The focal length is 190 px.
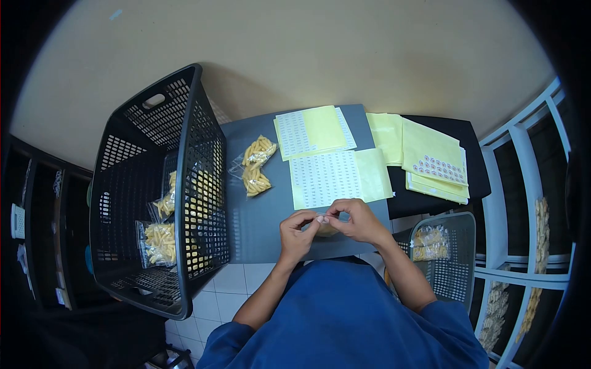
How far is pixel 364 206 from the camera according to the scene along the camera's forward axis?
13.99 inches

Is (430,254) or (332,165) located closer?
(332,165)

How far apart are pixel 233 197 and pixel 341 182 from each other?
337mm

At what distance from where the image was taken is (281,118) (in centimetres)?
60.6

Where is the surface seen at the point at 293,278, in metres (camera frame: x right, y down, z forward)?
(0.004, 0.203, 0.429)

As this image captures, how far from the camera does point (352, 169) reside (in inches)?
21.57

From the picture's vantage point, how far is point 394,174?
59.7cm

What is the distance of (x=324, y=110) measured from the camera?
1.940ft

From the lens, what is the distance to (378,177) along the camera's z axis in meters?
0.535

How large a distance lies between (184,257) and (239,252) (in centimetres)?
30.4

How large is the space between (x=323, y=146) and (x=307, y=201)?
0.183 meters

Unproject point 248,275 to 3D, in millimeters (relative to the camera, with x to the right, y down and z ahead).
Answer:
(-337, 633, 1372)

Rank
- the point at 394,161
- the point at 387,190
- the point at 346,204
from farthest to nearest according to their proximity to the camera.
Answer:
the point at 394,161
the point at 387,190
the point at 346,204

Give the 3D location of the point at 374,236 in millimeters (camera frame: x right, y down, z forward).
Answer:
(159, 79, 333)

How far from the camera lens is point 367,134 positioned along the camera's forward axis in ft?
1.834

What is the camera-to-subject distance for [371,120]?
2.064ft

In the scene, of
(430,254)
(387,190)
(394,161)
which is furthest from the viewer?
(430,254)

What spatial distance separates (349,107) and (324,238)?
0.446 metres

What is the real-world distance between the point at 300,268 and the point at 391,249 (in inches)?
9.35

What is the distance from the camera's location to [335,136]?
0.573 metres

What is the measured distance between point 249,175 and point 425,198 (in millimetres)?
624

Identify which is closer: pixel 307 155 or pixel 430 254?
pixel 307 155

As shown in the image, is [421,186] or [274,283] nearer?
[274,283]
